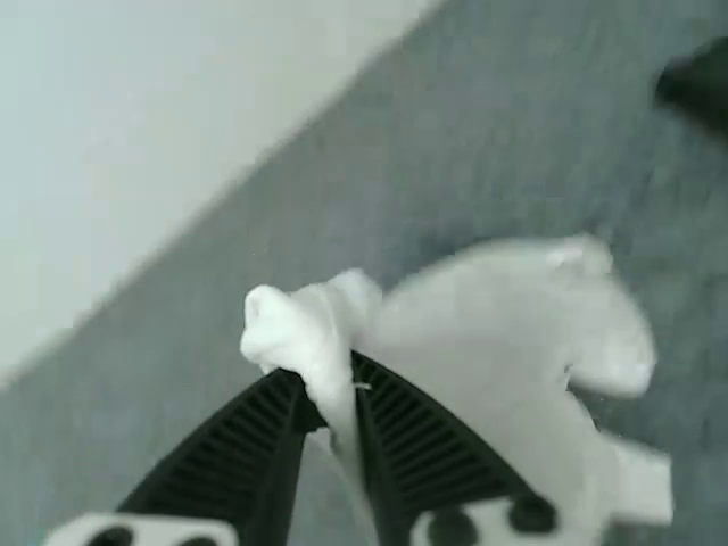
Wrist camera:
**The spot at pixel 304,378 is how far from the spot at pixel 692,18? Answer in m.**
0.421

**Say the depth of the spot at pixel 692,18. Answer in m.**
0.377

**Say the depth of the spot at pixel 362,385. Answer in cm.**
11.8

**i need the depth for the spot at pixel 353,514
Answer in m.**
0.287

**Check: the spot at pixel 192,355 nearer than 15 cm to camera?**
No.

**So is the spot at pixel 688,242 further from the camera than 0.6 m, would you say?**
No.

